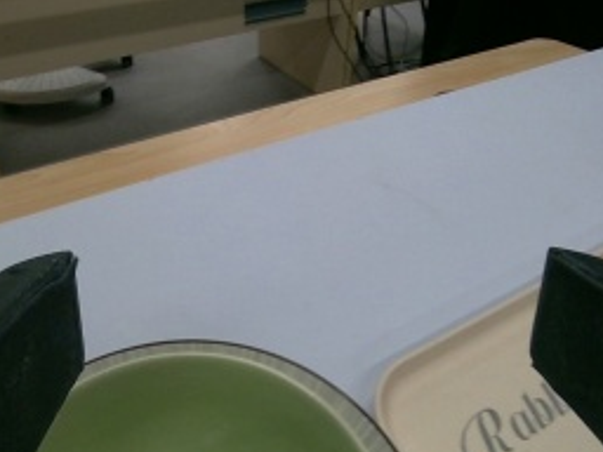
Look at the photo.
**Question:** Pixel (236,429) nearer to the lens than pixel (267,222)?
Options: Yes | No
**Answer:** Yes

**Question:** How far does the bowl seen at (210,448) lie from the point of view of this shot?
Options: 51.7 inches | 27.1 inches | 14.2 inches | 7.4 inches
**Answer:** 7.4 inches

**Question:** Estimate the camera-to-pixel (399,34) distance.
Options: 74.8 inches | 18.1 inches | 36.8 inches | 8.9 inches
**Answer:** 74.8 inches

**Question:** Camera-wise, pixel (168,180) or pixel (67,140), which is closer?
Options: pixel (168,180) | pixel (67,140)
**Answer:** pixel (168,180)

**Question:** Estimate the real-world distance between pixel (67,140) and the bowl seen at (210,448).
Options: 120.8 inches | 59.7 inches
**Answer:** 59.7 inches

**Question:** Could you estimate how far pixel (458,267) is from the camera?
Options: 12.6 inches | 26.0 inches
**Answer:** 12.6 inches

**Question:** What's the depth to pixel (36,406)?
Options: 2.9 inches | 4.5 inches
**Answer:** 2.9 inches

